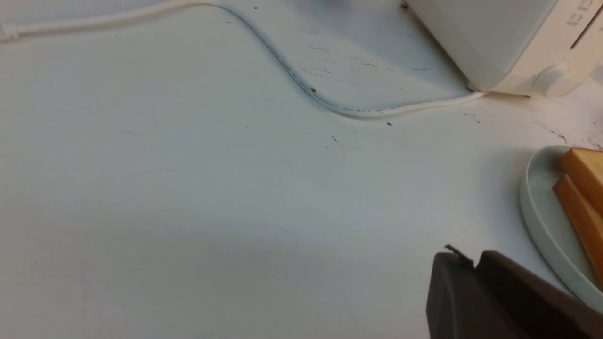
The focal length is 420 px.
Figure out whether the plate seen at (536,212) or the spot at pixel (285,247) is nearer the camera.
Answer:
The spot at pixel (285,247), I think.
Kindly provide the distance between the plate seen at (536,212) and the spot at pixel (285,247). Give it in centimetres.
Answer:
Around 18.6 cm, point to point.
Estimate the extra distance from the camera to the spot at pixel (468,34) compared with the spot at pixel (550,193). Give it in centimetres.
Answer:
The spot at pixel (468,34) is farther by 6.3 cm.
Does the spot at pixel (584,146) lie farther from the camera than the spot at pixel (305,188)? Yes or no?
Answer:
Yes.
Depth reading at the spot at pixel (343,303)? Give it in centimetres.
Answer:
It's 22.4 cm away.
Say the depth of the spot at pixel (379,213). Give it in centimetres.
Answer:
It's about 27.6 cm away.
